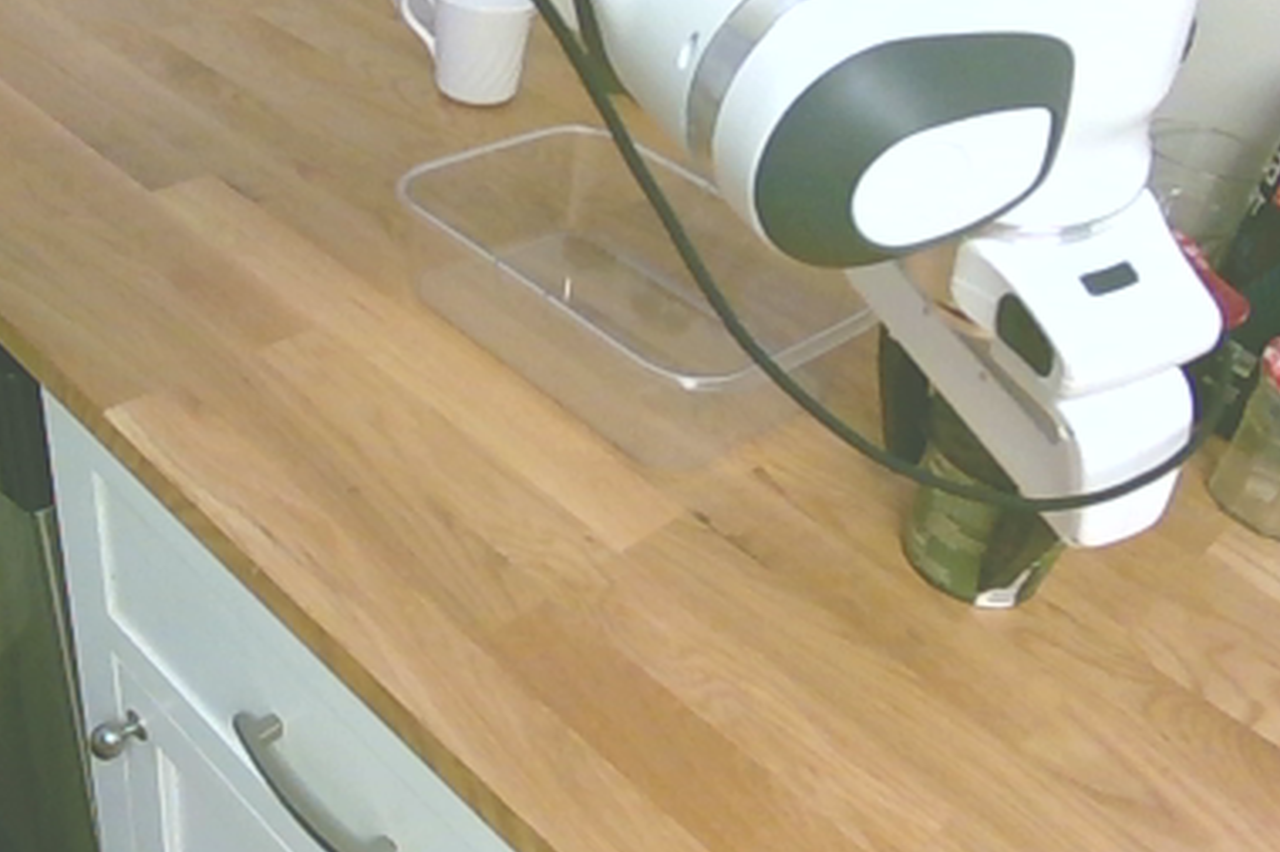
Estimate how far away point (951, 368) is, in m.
0.57
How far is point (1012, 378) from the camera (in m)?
0.53
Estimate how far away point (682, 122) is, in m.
0.46
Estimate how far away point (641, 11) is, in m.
0.47
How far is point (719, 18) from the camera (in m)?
0.44
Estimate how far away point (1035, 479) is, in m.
0.53
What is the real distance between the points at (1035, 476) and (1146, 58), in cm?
17.5
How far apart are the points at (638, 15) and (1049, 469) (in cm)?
24.1
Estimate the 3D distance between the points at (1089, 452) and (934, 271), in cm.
9.0
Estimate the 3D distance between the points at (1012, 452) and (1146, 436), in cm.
7.0
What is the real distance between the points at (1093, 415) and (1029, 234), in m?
0.07
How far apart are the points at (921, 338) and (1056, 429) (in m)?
0.10
